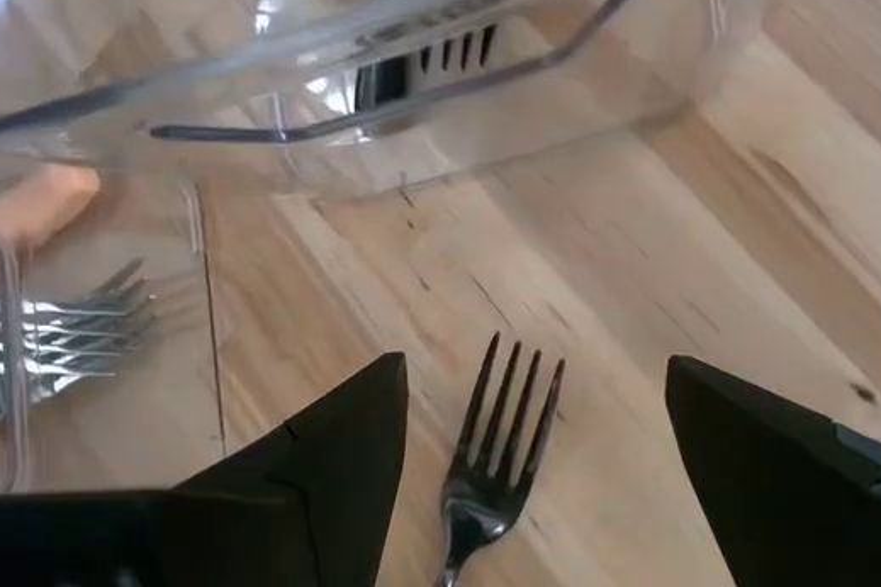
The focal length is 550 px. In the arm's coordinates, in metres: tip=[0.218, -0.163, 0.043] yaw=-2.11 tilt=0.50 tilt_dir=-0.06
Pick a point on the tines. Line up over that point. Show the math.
Tines: at (503, 408)
Spot straight below the gripper: (580, 358)
Offset right in the image ≈ -0.024 m
Offset up in the image ≈ -0.015 m
Image right, in the arm's axes = (cos(yaw), sin(yaw)) = (cos(-2.11), sin(-2.11)) = (-0.513, -0.858)
Image up, in the arm's axes = (-sin(yaw), cos(yaw)) = (0.858, -0.513)
Move = offset right * image right + offset up * image up = -0.024 * (-0.513, -0.858) + (-0.015) * (0.858, -0.513) = (-0.001, 0.028) m
Goal = tip + move = (0.218, -0.163) + (-0.001, 0.028) = (0.217, -0.135) m
Distance to move = sqrt((-0.001)^2 + 0.028^2) = 0.028 m
Lined up already (within 0.02 m)? 0.028 >= 0.02, so no
